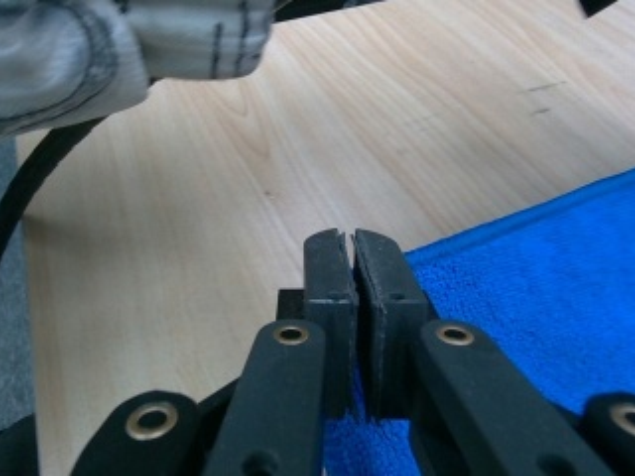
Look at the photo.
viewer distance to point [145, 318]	17.9 cm.
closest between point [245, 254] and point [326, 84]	Point [245, 254].
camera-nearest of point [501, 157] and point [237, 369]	Point [237, 369].
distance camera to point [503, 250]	19.8 cm.
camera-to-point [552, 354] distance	16.8 cm.
